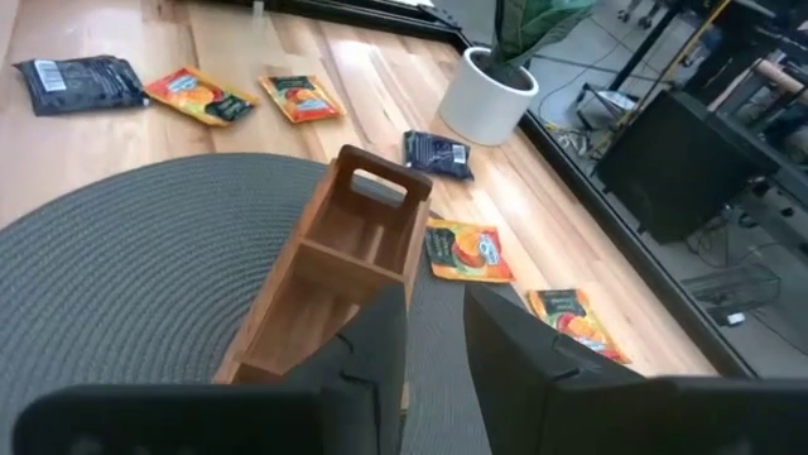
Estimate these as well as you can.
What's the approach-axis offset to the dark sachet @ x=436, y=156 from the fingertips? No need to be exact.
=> Around 33 cm forward.
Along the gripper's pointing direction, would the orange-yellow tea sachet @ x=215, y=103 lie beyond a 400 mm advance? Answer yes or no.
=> no
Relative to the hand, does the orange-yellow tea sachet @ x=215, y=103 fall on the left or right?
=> Left, I think.
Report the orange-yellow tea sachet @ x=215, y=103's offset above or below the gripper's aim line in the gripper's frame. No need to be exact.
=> Go 3 cm up.
